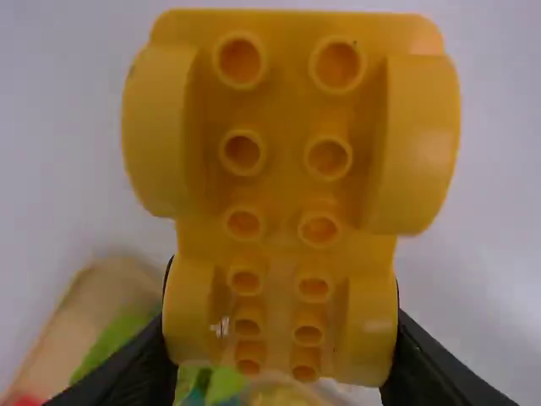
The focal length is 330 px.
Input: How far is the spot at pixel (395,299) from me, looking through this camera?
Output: 7.7 centimeters
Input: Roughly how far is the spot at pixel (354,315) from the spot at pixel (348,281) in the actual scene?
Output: 0.8 centimeters
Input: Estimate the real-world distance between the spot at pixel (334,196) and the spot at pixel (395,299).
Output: 2.9 centimeters
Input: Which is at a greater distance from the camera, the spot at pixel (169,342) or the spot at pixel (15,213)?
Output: The spot at pixel (15,213)
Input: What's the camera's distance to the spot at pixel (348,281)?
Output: 7.9 centimeters
